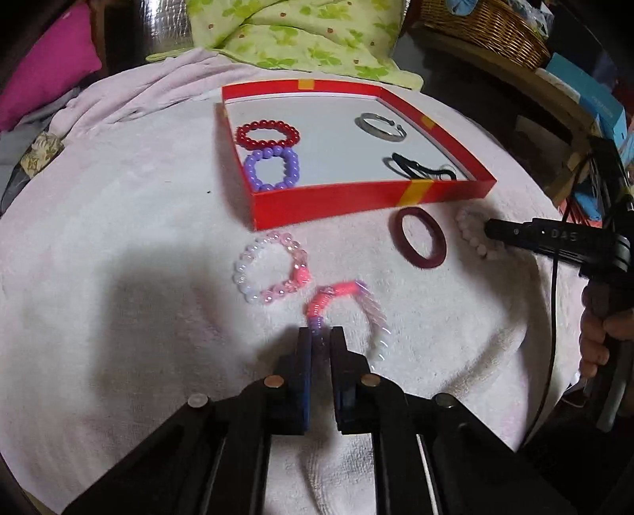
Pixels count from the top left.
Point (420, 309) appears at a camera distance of 142 mm.
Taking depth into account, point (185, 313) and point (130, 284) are 48 mm apart.
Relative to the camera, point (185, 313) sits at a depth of 121 mm.
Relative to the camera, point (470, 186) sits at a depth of 196 mm.
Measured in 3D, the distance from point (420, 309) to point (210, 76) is 536 mm.
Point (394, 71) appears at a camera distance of 504 mm.
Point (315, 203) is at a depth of 151 mm.
